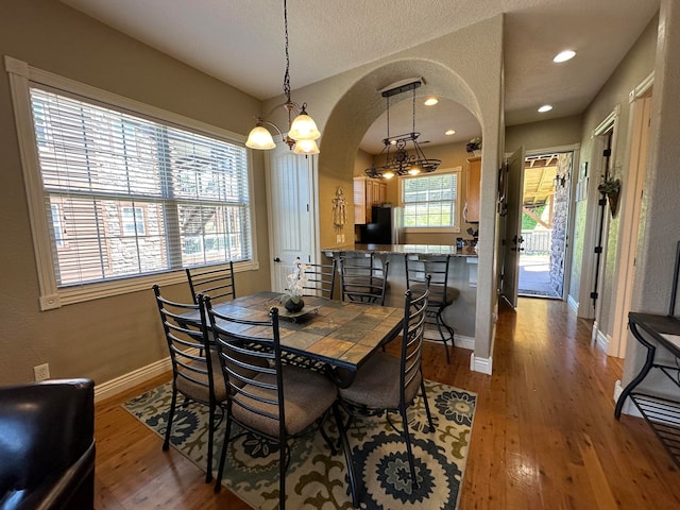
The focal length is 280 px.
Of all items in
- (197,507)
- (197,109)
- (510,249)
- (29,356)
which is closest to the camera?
(197,507)

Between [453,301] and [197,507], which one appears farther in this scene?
[453,301]

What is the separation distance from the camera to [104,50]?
2174 millimetres

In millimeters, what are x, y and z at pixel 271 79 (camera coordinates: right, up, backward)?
(-734, 1884, -3020)

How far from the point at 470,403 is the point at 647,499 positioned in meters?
0.90

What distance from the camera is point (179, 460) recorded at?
1.64m

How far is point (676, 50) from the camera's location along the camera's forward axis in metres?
1.62

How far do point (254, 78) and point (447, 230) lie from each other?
460 centimetres

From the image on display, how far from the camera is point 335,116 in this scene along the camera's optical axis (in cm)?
313

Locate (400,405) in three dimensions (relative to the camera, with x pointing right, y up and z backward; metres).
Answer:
(0.31, -0.77, -1.44)

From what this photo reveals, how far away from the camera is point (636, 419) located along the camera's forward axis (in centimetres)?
189

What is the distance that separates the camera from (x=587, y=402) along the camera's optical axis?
2084 mm

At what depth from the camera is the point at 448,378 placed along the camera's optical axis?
244 cm

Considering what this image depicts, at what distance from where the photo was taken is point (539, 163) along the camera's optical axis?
23.2 ft

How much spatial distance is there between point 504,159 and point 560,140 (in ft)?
3.99

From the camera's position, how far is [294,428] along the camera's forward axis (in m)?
1.29

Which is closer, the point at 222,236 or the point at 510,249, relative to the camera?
the point at 222,236

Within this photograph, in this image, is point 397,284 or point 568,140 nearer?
point 397,284

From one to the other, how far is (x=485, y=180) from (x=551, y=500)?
2076 millimetres

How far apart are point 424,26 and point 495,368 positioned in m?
3.00

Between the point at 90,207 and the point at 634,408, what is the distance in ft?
13.7

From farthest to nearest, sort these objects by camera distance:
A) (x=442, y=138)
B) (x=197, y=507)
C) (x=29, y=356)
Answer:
(x=442, y=138), (x=29, y=356), (x=197, y=507)

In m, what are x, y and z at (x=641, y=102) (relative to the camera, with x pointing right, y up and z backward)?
(2.67, 1.35, -2.50)
